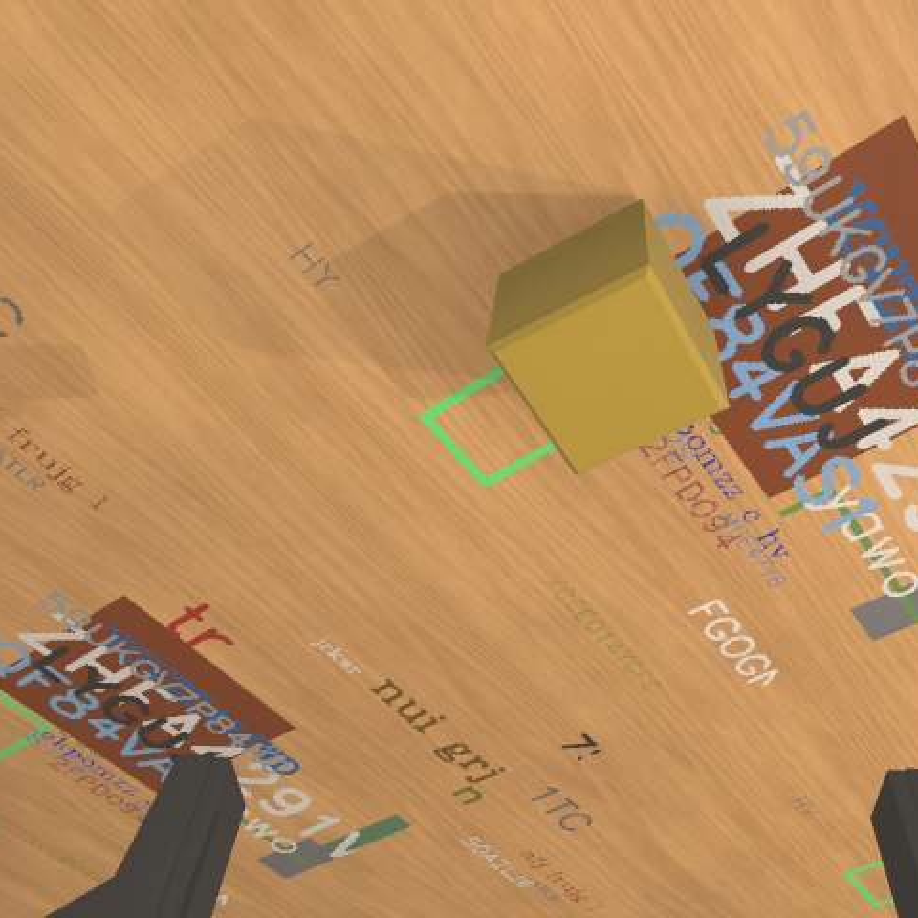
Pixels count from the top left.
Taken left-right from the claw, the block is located 0.3 in to the right.
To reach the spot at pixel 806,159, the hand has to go right.
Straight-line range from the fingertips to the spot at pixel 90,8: 7.0 in.
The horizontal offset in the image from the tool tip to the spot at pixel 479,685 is 1.0 in to the left.
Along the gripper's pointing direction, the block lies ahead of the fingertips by 3.5 in.
